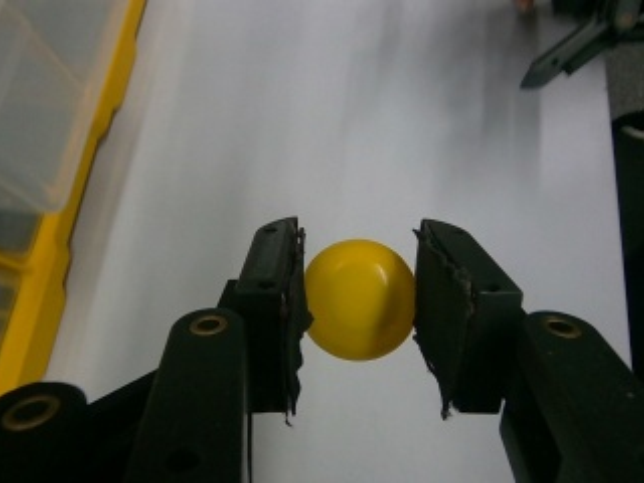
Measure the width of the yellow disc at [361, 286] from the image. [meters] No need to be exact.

approx. 0.02 m

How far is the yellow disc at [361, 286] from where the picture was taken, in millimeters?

approx. 89 mm

